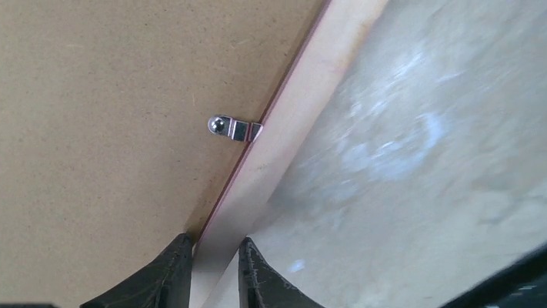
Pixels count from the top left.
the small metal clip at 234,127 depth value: 132 mm
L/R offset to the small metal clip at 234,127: right: 8 mm
